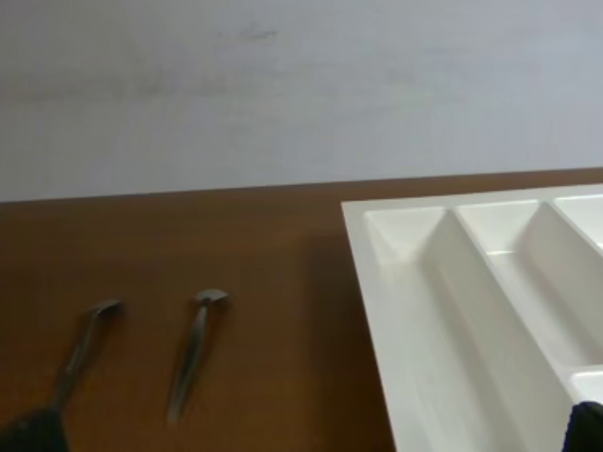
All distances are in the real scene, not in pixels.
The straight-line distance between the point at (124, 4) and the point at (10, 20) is 4.6in.
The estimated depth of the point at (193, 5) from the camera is 21.4in.
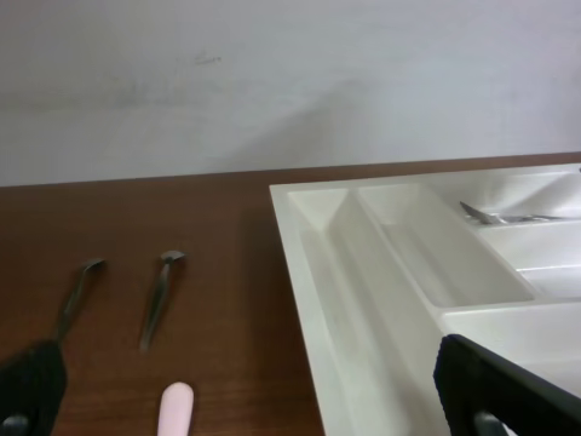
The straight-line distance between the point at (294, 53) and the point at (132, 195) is 12.1in.
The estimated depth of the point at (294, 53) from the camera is 21.6in.
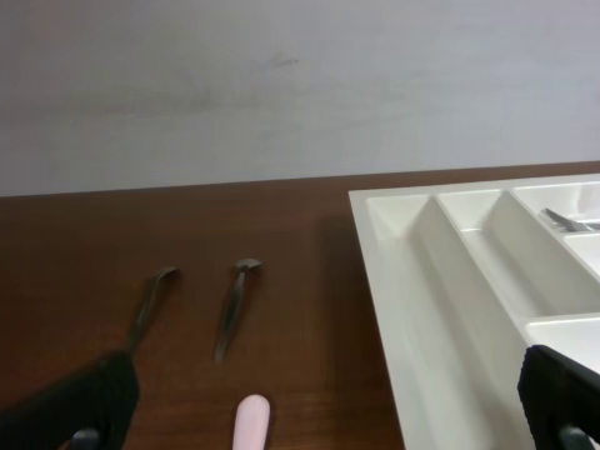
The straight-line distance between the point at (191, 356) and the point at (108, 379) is 10.6in.
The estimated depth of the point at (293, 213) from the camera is 21.2in.
